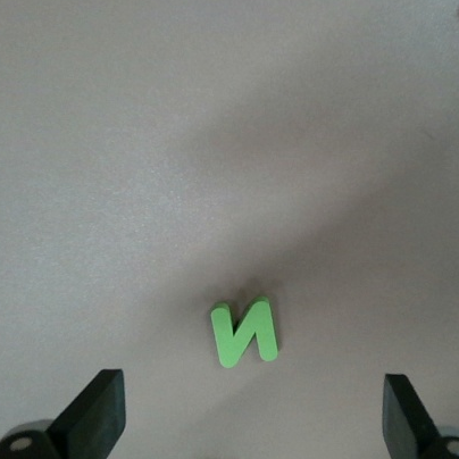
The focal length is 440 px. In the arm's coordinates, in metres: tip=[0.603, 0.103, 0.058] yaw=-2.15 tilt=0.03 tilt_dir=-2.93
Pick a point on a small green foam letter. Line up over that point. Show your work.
Small green foam letter: pixel (257, 323)
Where the gripper would land: (258, 340)
Error right in the picture ≈ 0.000 m
Error up in the picture ≈ 0.009 m
Picture right, in the arm's axes = (cos(yaw), sin(yaw)) = (cos(-2.15), sin(-2.15)) = (-0.547, -0.837)
Picture up, in the arm's axes = (-sin(yaw), cos(yaw)) = (0.837, -0.547)
Move = error right · picture right + error up · picture up = 0.000 · (-0.547, -0.837) + 0.009 · (0.837, -0.547) = (0.008, -0.005) m
Target = tip + move = (0.603, 0.103) + (0.008, -0.005) = (0.611, 0.098) m
Distance to move = √(0.008² + (-0.005)²) = 0.009 m
Lined up to begin with (within 0.02 m)? 0.009 < 0.02, so yes
